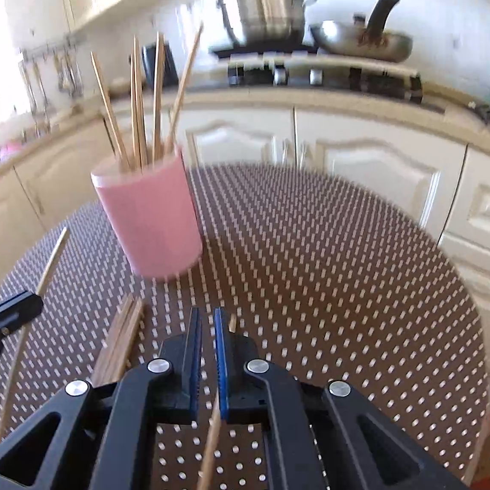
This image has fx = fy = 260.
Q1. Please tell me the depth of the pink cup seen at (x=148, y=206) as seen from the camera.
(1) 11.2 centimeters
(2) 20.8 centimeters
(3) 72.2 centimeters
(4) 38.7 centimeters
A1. 2

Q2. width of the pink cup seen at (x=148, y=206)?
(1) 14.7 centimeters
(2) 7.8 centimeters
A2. 2

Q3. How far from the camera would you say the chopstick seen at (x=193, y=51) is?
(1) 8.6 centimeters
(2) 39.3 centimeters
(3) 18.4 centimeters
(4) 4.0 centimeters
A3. 3

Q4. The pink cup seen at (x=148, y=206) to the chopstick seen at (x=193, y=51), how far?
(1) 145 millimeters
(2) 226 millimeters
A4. 1

